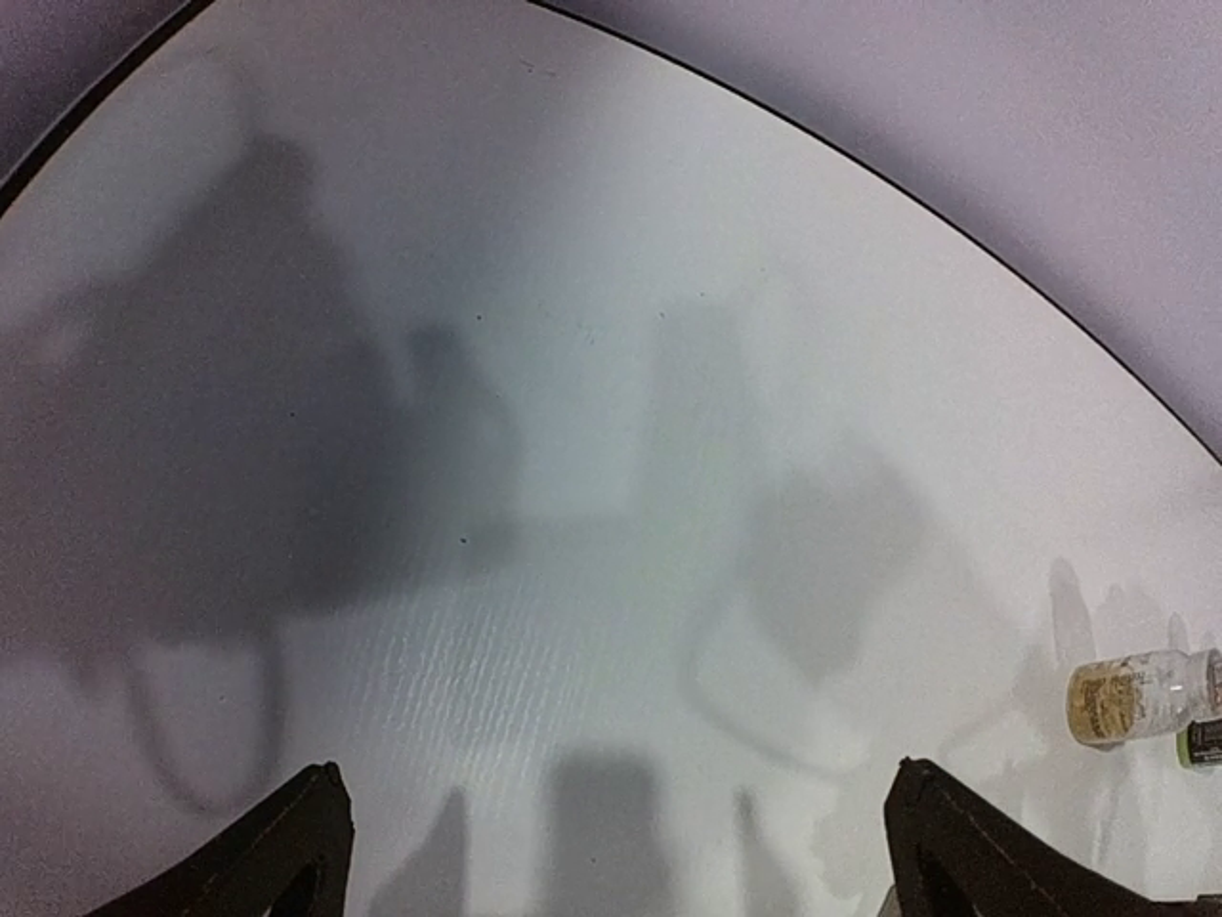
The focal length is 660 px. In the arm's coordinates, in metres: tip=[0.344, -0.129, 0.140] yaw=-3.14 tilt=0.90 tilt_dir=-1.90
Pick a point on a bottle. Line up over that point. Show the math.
Bottle: pixel (1142, 696)
Where the gripper would land: (470, 767)
Offset right in the image ≈ 0.338 m
Offset up in the image ≈ -0.006 m (as if seen from straight overhead; perspective puts the point's pixel above the landing spot)
Image right, in the arm's axes = (cos(yaw), sin(yaw)) = (cos(-3.14), sin(-3.14)) = (-1.000, -0.002)
Image up, in the arm's axes = (-sin(yaw), cos(yaw)) = (0.002, -1.000)
Move = offset right × image right + offset up × image up = 0.338 × (-1.000, -0.002) + (-0.006) × (0.002, -1.000) = (-0.338, 0.005) m
New position = tip + move = (0.344, -0.129) + (-0.338, 0.005) = (0.006, -0.124) m
Length of the move = √((-0.338)² + 0.005²) = 0.338 m
Already lined up (within 0.02 m)? 0.338 ≥ 0.02, so no
